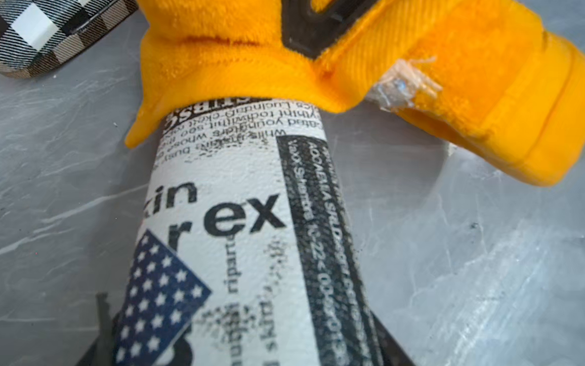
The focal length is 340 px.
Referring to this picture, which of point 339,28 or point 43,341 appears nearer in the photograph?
point 339,28

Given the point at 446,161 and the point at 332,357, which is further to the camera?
the point at 446,161

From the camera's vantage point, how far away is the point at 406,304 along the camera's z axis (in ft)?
0.545

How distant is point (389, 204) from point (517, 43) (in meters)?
0.084

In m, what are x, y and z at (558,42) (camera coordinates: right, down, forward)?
(0.087, -0.045, 0.121)

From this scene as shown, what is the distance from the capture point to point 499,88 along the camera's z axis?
4.53 inches

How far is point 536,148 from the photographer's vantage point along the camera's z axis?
0.401ft

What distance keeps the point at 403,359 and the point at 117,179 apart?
0.148m

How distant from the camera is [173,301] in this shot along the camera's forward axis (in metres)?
0.073

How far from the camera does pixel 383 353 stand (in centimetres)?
9.6

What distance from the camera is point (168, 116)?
0.367 ft

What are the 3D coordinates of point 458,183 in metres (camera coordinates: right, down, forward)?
(0.079, -0.002, 0.180)

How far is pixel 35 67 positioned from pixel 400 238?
20.4 centimetres

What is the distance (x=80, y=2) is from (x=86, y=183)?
0.295 ft

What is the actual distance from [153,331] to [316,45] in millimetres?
94

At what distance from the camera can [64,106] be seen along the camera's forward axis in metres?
0.178

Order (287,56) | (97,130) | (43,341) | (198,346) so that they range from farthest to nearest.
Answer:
(97,130), (43,341), (287,56), (198,346)

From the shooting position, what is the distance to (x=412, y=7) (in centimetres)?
10.6

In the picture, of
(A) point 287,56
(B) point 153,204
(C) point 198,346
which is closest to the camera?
(C) point 198,346

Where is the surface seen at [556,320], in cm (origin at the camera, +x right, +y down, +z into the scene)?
(11.0, 5.2, 16.9)

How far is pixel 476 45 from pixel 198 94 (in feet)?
0.294

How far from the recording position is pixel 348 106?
12.3 cm
